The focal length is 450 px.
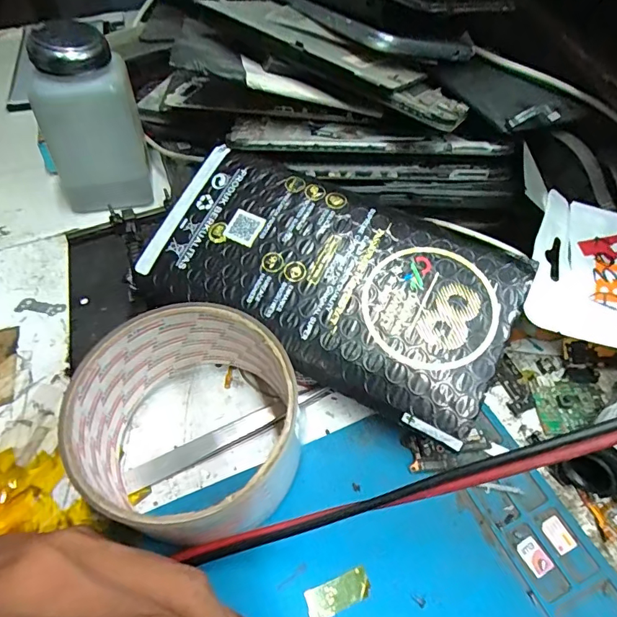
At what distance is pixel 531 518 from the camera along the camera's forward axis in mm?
187

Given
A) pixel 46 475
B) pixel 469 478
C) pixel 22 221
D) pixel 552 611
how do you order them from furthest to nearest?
pixel 22 221 > pixel 46 475 > pixel 552 611 > pixel 469 478

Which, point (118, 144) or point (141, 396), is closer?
point (141, 396)

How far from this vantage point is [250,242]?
0.215 meters

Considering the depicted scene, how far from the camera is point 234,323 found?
182mm

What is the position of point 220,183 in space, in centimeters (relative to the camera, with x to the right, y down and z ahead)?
(-4.4, -6.3, 22.6)

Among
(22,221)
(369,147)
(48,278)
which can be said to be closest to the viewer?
(369,147)

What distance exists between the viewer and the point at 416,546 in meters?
0.178

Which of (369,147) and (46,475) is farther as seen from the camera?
(369,147)

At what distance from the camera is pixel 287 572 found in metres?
0.172

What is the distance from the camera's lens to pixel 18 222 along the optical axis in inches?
11.84

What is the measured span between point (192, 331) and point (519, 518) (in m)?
0.157

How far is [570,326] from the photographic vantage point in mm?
200

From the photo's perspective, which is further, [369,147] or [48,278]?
[48,278]

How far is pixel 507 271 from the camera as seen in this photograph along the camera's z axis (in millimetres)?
197

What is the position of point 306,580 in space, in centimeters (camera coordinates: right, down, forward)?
(-0.1, 10.3, 17.1)

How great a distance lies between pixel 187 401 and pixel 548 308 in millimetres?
171

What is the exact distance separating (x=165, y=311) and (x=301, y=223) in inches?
2.98

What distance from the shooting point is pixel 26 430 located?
0.205m

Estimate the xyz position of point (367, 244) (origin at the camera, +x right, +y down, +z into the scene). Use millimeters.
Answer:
(27, -29, 206)

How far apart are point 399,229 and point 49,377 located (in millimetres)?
184

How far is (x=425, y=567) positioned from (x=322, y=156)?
19.4 centimetres

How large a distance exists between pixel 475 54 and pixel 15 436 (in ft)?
0.994
